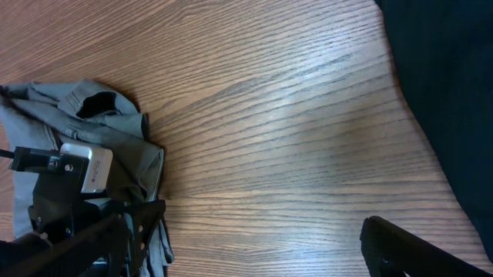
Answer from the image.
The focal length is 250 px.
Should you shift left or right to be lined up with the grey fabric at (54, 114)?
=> From what I can see, left.
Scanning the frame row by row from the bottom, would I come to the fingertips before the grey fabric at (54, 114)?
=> Yes.
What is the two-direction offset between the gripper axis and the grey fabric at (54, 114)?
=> Move 26.3 cm to the left and 4.1 cm down.
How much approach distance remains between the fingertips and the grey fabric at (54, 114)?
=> Estimated 24.9 cm.
